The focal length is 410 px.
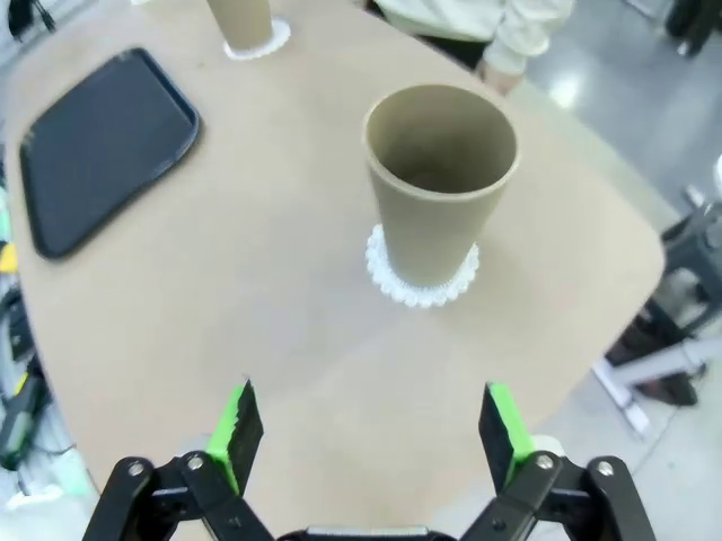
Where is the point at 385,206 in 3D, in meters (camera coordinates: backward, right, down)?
(-0.231, 0.012, -0.044)

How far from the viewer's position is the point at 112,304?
359mm

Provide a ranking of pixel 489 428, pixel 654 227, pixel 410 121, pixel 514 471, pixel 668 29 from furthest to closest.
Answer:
pixel 668 29
pixel 654 227
pixel 410 121
pixel 489 428
pixel 514 471

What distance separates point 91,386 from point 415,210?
1.136 feet

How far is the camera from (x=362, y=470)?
0.30 metres

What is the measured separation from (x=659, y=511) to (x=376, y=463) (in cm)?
129.3

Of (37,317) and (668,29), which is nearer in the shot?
(37,317)

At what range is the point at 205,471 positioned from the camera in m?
0.09

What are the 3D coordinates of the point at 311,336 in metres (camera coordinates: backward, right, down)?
(-0.335, -0.042, 0.043)

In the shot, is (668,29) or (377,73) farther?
(668,29)

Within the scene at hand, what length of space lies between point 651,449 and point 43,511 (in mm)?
1519

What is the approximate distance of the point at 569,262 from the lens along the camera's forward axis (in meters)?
0.34

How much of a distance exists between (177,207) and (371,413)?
0.922 ft

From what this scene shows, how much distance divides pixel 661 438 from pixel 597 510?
1.39 m

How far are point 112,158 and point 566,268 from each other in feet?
1.73

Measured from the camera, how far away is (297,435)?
308 millimetres

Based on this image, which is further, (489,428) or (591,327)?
(591,327)

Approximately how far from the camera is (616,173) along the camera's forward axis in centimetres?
141.6

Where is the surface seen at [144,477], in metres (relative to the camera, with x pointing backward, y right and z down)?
(-0.082, -0.053, 0.047)

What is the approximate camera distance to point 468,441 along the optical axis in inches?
11.71

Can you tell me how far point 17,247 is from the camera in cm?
40.0

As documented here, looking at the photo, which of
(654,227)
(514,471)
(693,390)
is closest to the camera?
(514,471)

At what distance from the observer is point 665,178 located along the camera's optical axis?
1406mm
